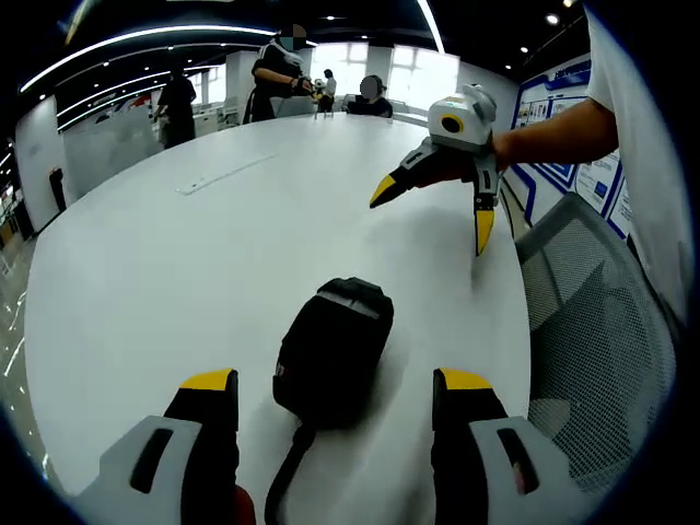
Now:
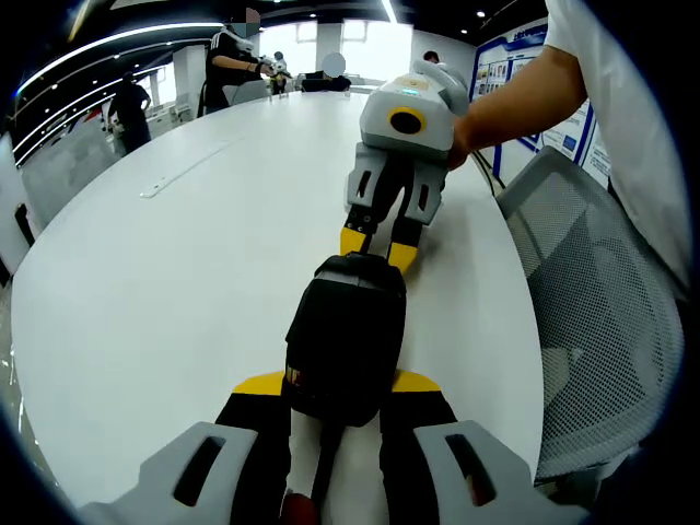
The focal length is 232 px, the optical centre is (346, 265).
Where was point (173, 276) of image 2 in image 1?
[200, 269]
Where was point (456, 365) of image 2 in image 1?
hidden
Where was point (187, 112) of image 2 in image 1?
[234, 115]
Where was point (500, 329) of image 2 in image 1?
[498, 368]
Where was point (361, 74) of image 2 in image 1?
[407, 102]
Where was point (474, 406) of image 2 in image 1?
hidden
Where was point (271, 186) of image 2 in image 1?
[304, 203]
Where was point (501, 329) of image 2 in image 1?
[499, 368]
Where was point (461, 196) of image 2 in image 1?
hidden
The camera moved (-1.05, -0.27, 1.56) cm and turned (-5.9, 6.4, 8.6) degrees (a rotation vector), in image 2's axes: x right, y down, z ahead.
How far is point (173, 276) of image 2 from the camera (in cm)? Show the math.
Same point in image 1: (200, 269)
Lens distortion: too large to triangulate
Depth ≈ 19.6 cm
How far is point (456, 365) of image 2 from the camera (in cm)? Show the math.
Same point in image 1: hidden, so can't triangulate
Depth ≈ 16.3 cm
